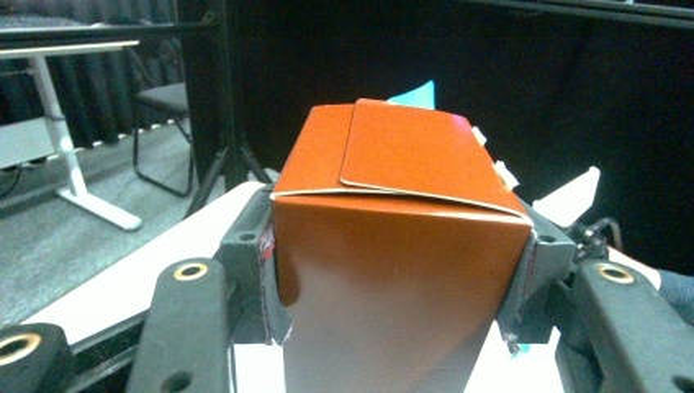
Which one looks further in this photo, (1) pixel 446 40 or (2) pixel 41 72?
(2) pixel 41 72

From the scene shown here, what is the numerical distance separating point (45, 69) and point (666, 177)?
82.63 inches

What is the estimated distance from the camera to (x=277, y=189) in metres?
0.075

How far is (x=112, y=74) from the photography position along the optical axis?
6.650 feet

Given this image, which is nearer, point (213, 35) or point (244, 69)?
point (213, 35)

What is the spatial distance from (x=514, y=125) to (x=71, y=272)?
1586 millimetres

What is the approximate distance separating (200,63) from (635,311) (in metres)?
1.525

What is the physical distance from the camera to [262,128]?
1567 millimetres

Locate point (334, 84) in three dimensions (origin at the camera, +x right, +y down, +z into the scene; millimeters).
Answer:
(-40, -423, 1341)

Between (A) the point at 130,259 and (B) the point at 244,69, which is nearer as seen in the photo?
(A) the point at 130,259

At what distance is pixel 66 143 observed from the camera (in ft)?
4.755

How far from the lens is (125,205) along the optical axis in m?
1.611

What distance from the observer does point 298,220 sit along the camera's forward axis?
7.5cm

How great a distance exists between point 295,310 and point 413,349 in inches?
1.28

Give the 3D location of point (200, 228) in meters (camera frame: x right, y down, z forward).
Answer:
(-0.227, 0.051, 0.554)

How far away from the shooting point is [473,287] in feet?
0.266

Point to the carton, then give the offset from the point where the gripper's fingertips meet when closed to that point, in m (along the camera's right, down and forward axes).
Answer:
(398,252), offset (0.001, 0.006, -0.035)

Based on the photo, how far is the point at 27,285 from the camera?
3.817 ft
